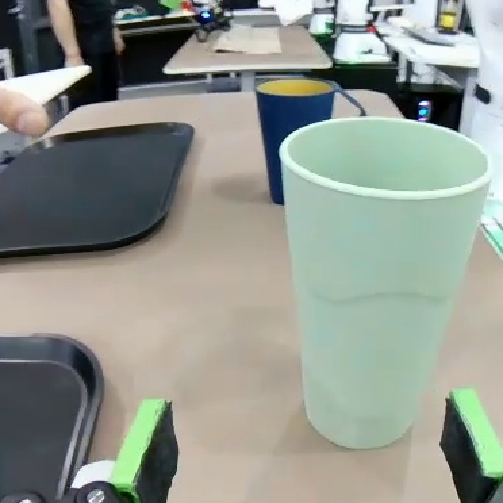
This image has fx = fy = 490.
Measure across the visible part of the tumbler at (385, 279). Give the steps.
Real span ~ 7.2 cm
Endpoints: (294, 289), (464, 272)
Apparent span = sqrt((464 - 294)**2 + (289 - 272)**2) = 171 px
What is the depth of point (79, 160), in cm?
60.5
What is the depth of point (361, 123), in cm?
22.1
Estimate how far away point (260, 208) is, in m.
0.483
